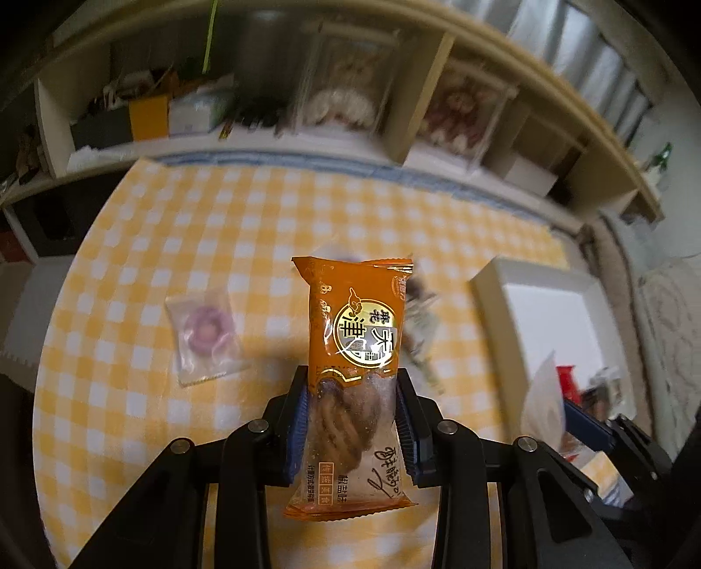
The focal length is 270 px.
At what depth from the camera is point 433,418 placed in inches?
3.33

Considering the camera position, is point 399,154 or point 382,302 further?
point 399,154

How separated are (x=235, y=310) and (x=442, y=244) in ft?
0.82

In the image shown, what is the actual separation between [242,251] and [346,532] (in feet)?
0.86

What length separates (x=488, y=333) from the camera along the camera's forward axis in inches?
10.90

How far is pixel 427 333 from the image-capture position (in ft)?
0.85

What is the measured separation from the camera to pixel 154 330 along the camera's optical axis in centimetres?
19.2

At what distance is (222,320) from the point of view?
216 mm

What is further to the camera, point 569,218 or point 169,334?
point 569,218

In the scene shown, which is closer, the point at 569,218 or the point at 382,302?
the point at 382,302

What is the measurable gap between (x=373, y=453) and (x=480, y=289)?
0.809 feet

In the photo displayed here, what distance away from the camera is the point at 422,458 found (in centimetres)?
7.1

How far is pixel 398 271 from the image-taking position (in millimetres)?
113

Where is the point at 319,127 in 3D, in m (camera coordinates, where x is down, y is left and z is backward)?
(-0.279, 0.051, -0.375)

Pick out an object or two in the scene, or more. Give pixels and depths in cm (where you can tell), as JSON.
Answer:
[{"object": "orange twisted-pastry packet", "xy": [355, 350], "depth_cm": 10.5}, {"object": "purple ring", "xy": [204, 333]}]

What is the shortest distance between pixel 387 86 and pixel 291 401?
456 millimetres

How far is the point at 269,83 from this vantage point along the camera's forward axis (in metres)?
0.43

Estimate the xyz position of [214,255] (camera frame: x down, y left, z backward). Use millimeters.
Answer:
(-47, 131, -242)
